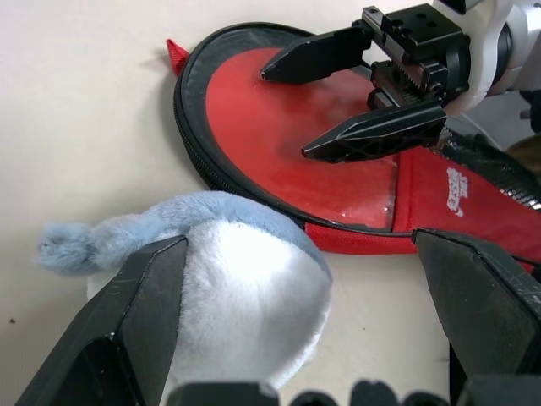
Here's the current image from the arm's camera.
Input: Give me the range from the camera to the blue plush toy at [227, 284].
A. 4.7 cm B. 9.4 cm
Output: B
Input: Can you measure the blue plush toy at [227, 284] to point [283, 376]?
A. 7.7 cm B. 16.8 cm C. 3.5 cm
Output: C
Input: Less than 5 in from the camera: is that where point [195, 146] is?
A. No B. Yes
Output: A
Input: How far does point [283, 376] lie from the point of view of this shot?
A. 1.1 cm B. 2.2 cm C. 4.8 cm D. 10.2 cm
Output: D
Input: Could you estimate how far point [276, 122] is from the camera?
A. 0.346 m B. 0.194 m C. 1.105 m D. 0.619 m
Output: B
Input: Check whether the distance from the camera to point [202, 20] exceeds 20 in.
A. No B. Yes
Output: A
